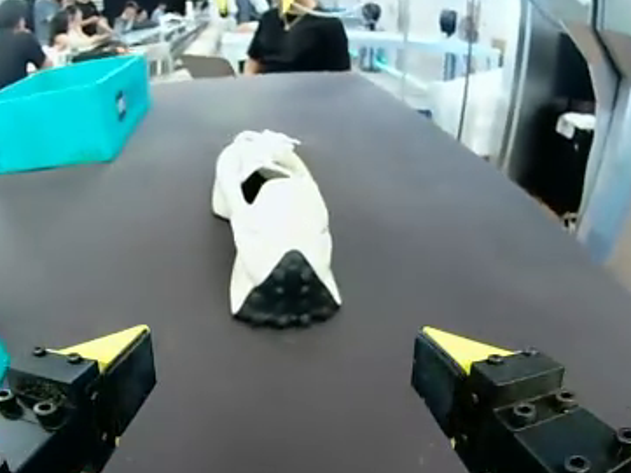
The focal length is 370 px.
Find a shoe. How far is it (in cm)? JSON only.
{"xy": [292, 259], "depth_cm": 25.2}
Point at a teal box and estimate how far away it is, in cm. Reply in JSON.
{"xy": [74, 114], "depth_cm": 53.1}
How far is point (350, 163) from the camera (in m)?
0.570
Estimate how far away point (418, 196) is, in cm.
48.0
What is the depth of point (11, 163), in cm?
54.5
